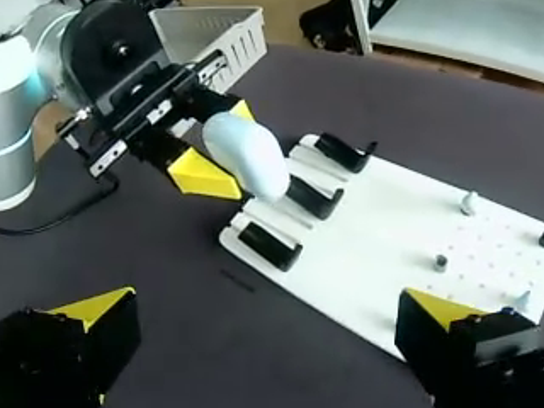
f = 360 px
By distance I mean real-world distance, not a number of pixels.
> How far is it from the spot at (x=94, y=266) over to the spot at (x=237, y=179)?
I get 306mm.
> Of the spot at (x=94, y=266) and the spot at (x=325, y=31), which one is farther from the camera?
The spot at (x=325, y=31) is farther.
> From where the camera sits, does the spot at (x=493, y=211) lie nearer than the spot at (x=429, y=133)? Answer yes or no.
Yes
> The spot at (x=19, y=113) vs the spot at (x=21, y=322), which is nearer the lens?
It's the spot at (x=21, y=322).
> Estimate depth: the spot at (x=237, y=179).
Maybe 197mm.
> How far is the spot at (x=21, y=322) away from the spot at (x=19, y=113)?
That's roughly 315mm.
